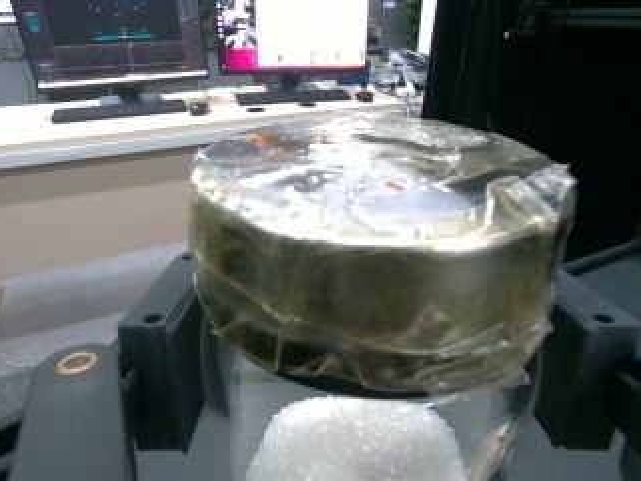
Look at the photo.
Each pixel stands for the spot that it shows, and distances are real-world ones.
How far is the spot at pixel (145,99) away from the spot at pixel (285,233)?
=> 1933 mm
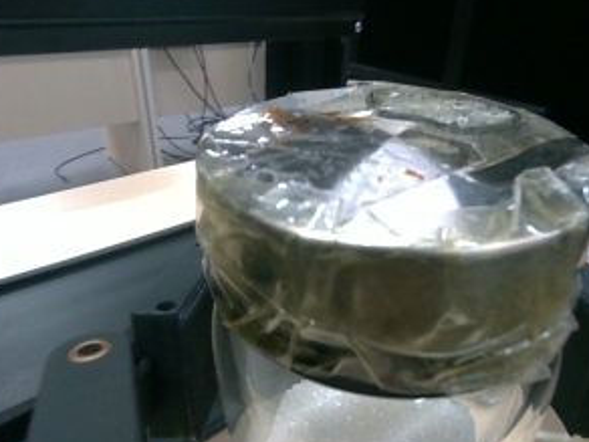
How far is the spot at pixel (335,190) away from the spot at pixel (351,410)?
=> 33 mm
